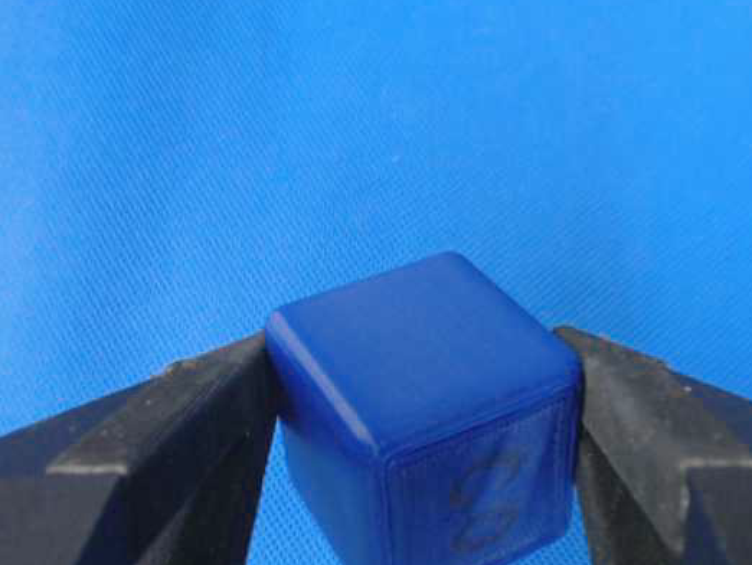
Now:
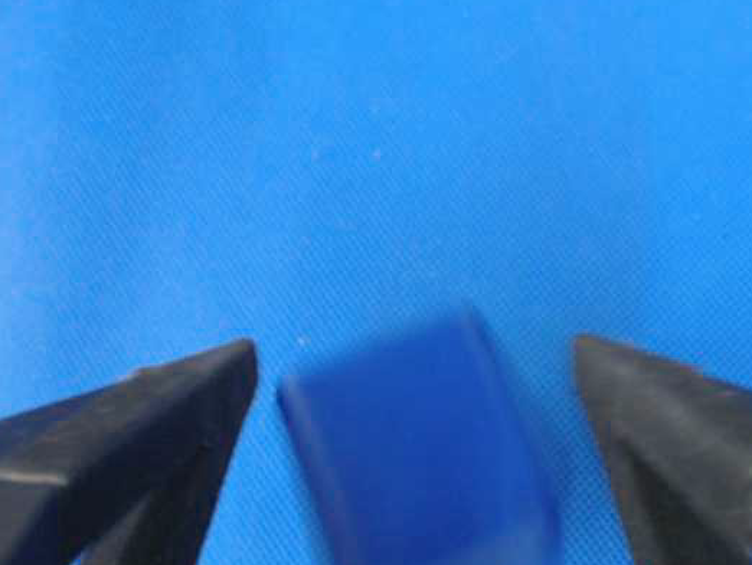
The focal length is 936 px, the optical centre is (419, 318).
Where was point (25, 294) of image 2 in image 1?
[42, 277]
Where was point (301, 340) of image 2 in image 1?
hidden
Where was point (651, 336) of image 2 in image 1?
[652, 350]
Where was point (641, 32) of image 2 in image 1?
[656, 55]
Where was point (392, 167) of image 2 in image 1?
[409, 173]
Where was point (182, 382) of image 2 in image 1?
[216, 372]
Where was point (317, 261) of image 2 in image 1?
[331, 260]
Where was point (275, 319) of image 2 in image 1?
hidden
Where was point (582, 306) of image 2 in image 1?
[587, 317]
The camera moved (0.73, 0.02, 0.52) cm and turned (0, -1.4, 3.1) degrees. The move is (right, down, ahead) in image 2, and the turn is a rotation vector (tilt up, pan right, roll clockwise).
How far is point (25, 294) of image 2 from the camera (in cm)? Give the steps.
Same point in image 1: (42, 277)
Lens distortion: small
With the camera's turn undone = (42, 277) rotated by (0, 1.4, -3.1) degrees = (67, 297)
Disparity in x = 67 - 25 = 42 px
Pixels from centre = 67 - 419 = -352 px
Depth = (focal length * move right - pixels from centre * move ahead) / disparity = (936 * 0.73 - (-352) * 0.52) / 42 = (683.28 - (-183.04)) / 42 = 866.32 / 42 = 20.6 cm
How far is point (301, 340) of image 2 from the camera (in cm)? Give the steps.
Same point in image 1: hidden, so can't triangulate
Depth: about 20.4 cm
